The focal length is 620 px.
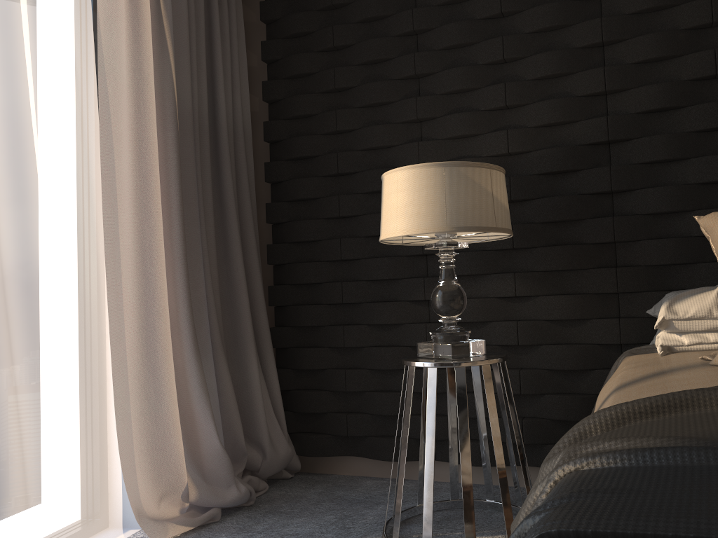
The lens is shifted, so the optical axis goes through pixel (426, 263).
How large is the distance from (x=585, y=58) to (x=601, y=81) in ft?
0.42

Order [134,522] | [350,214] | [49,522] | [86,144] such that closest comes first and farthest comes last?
[49,522] → [86,144] → [134,522] → [350,214]

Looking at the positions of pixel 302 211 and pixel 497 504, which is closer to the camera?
pixel 497 504

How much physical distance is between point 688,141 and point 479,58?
92 centimetres

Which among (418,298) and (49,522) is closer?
(49,522)

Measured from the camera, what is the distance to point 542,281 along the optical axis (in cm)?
252

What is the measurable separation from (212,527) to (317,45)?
2122mm

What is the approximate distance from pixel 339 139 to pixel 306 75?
37cm

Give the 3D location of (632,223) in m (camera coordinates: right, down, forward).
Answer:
(0.80, -0.15, 2.39)

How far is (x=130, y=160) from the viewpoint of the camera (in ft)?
7.26

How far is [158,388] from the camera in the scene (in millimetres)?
2196

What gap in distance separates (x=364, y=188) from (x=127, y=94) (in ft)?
3.35

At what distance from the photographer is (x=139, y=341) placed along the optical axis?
7.16ft

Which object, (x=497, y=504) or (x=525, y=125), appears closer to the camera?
(x=497, y=504)

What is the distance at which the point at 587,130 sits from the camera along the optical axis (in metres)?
2.47

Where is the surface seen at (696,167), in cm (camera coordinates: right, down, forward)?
(102, -36, 232)

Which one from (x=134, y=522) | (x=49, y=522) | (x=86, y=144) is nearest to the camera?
(x=49, y=522)

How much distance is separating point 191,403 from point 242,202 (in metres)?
1.01

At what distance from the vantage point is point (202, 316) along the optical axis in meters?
2.45

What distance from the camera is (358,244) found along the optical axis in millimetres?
2804

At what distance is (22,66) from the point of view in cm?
177

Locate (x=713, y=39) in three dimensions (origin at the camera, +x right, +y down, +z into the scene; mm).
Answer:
(1091, -850, 2346)

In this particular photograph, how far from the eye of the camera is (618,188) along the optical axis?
2.41 metres
